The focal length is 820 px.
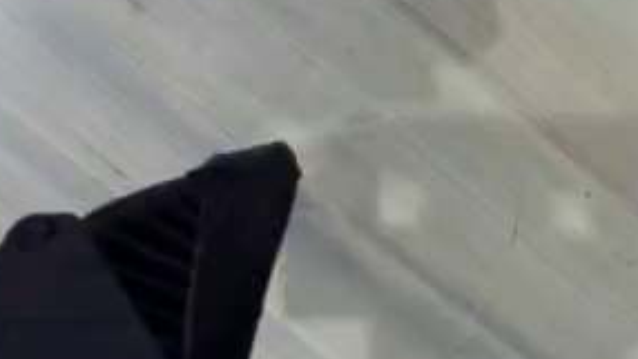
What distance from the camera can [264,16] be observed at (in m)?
0.377

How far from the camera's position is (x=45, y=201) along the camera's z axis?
392mm

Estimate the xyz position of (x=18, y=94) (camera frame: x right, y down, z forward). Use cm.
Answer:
(-12.9, -3.8, 38.7)

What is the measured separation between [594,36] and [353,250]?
15.2 centimetres

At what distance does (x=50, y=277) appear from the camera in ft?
0.463

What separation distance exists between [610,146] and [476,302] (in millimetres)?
98

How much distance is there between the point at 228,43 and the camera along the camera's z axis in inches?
14.93

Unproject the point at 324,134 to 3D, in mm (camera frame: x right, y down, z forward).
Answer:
(3, -21, 381)

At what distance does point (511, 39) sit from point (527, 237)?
0.095 meters

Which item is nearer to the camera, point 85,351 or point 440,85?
point 85,351

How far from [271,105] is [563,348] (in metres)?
0.180

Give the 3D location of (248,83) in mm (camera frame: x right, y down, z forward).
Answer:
(-31, -44, 381)

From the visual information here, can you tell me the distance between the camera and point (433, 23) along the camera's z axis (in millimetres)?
373

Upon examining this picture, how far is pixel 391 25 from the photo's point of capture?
374 mm

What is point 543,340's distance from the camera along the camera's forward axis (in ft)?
1.268

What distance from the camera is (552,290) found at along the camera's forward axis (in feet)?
1.259

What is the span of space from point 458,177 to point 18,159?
0.637ft

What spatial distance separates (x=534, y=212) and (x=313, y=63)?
0.411ft

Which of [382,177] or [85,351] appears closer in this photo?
[85,351]

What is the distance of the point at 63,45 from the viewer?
383 millimetres

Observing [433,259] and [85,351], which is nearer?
[85,351]
